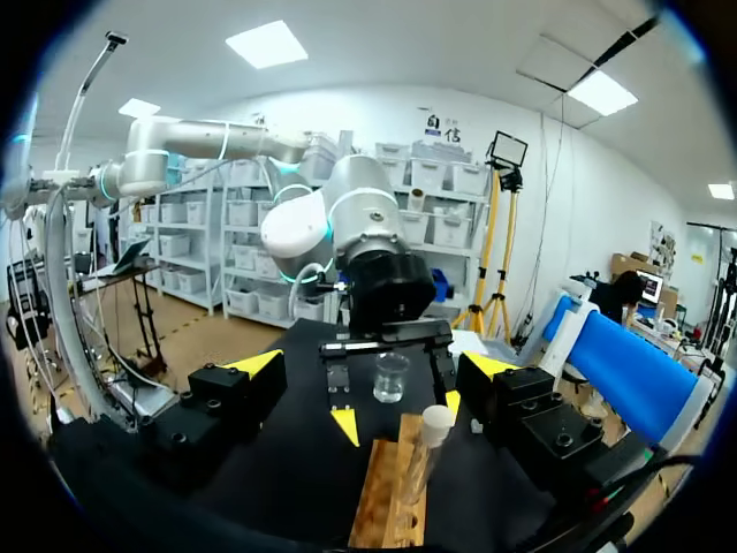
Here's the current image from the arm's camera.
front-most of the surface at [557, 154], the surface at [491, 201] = surface at [491, 201]
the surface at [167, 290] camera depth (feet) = 8
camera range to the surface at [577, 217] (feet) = 7
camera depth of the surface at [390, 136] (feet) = 7
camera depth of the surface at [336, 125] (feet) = 7
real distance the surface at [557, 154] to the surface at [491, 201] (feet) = 5
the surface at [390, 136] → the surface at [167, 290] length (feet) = 11
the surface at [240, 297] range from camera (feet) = 7
